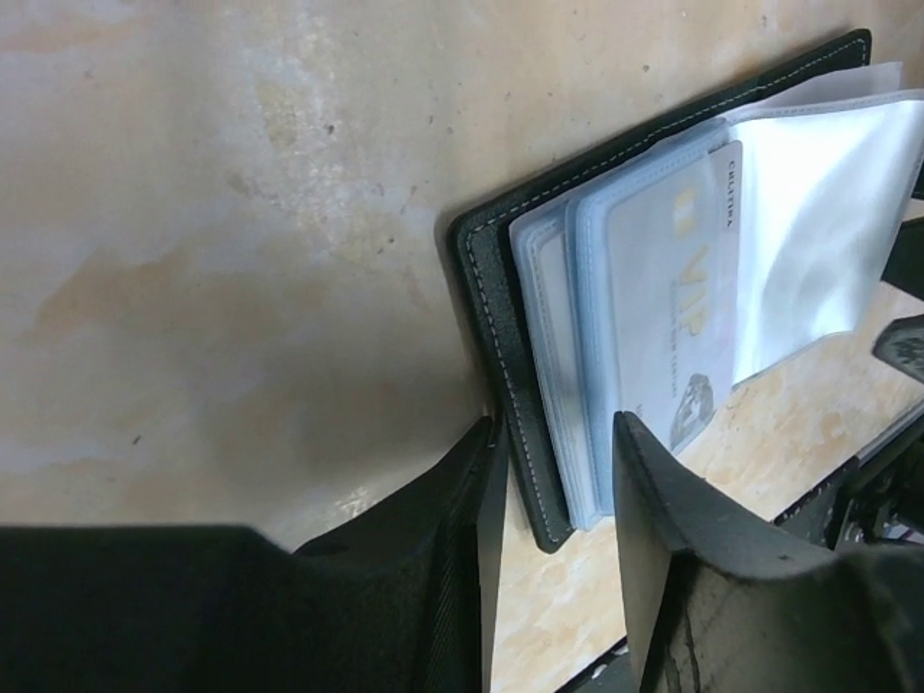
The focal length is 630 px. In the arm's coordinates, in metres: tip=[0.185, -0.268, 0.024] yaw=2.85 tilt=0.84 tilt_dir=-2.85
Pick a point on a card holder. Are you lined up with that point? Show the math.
Card holder: pixel (481, 251)
Going straight down, the gripper lands at: (555, 426)
Offset right in the image ≈ -0.016 m
Offset up in the image ≈ 0.045 m
Image right, in the arm's axes = (cos(yaw), sin(yaw)) = (cos(2.85), sin(2.85)) = (-0.958, 0.287)
Image up, in the arm's axes = (-sin(yaw), cos(yaw)) = (-0.287, -0.958)
Move = offset right × image right + offset up × image up = -0.016 × (-0.958, 0.287) + 0.045 × (-0.287, -0.958) = (0.002, -0.048) m
Target = tip + move = (0.185, -0.268) + (0.002, -0.048) = (0.187, -0.316) m
Length of the move = √(0.002² + (-0.048)²) = 0.048 m
Lined up (within 0.02 m)? 0.048 ≥ 0.02, so no
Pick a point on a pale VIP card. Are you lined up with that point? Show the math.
Pale VIP card: pixel (672, 227)
Going straight down, the gripper lands at: (555, 426)
Offset right in the image ≈ 0.034 m
Offset up in the image ≈ 0.044 m
Image right, in the arm's axes = (cos(yaw), sin(yaw)) = (cos(2.85), sin(2.85)) = (-0.958, 0.287)
Image up, in the arm's axes = (-sin(yaw), cos(yaw)) = (-0.287, -0.958)
Move = offset right × image right + offset up × image up = 0.034 × (-0.958, 0.287) + 0.044 × (-0.287, -0.958) = (-0.045, -0.032) m
Target = tip + move = (0.185, -0.268) + (-0.045, -0.032) = (0.140, -0.300) m
Length of the move = √((-0.045)² + (-0.032)²) = 0.055 m
Lined up (within 0.02 m)? 0.055 ≥ 0.02, so no
